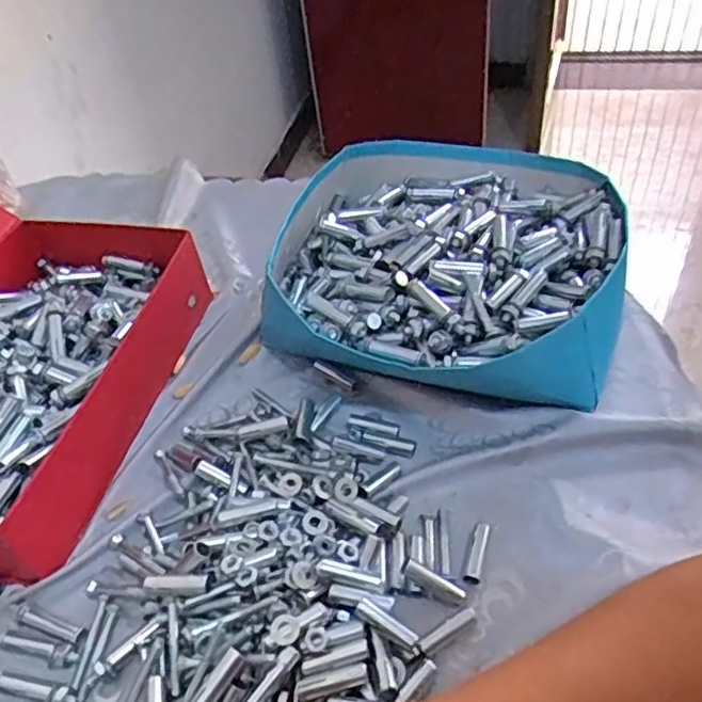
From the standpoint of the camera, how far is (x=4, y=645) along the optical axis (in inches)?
16.58

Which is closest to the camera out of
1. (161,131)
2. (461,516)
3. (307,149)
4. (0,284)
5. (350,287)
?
(461,516)

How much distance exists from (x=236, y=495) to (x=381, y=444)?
0.369ft

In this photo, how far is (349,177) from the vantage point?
0.663m

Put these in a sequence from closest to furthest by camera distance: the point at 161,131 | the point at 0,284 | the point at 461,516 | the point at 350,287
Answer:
the point at 461,516 < the point at 350,287 < the point at 0,284 < the point at 161,131

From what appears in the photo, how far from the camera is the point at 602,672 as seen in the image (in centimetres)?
31.4

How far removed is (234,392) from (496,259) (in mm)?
235

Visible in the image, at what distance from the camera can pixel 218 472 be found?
0.481 m

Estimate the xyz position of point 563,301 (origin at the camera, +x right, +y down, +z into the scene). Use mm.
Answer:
(154, -36, 492)

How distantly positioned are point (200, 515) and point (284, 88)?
194.3 centimetres

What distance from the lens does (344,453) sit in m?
0.492

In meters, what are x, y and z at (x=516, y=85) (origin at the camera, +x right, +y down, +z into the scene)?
(0.623, -0.995, 2.543)

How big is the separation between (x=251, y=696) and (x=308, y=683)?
32 millimetres

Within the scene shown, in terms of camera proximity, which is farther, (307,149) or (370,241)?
(307,149)

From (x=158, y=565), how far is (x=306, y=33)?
6.636 ft

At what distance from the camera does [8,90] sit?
1031mm

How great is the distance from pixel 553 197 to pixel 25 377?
45.9 centimetres

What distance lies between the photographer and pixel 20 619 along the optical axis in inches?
16.94

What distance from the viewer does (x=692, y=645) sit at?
1.039 feet

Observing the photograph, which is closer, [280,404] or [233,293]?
[280,404]

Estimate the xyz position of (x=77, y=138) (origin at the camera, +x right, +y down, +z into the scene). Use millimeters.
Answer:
(-480, -373, 1188)

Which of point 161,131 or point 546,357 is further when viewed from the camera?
point 161,131

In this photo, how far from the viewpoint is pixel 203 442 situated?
519 millimetres
